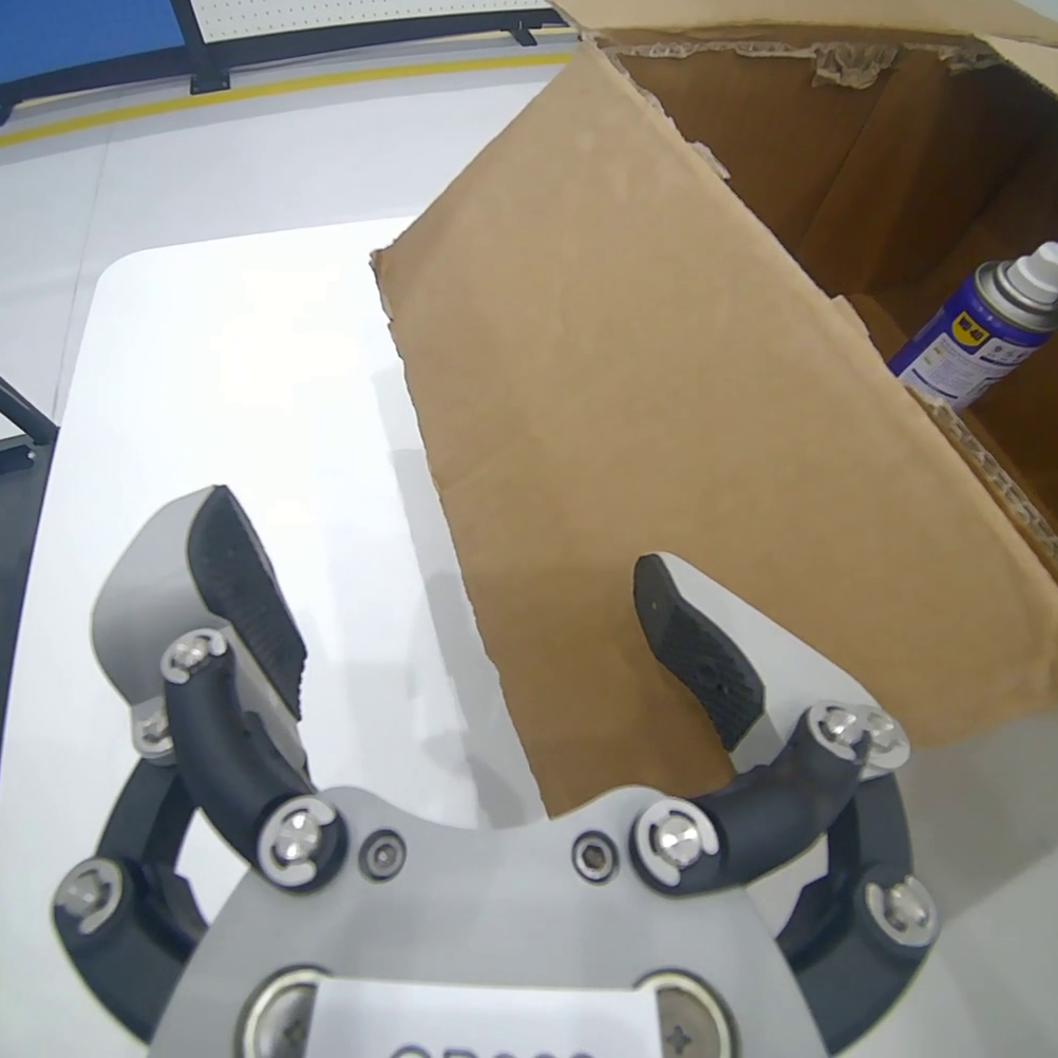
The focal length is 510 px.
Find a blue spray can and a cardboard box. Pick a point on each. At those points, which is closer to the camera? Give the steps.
Blue spray can: pixel (1006, 308), depth ≈ 19.9 cm
Cardboard box: pixel (635, 362), depth ≈ 14.6 cm
Compare the depths: 14.6 < 19.9
Closer to the camera: cardboard box
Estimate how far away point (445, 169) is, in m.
1.434
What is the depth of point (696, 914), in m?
0.054
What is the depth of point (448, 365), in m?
0.203
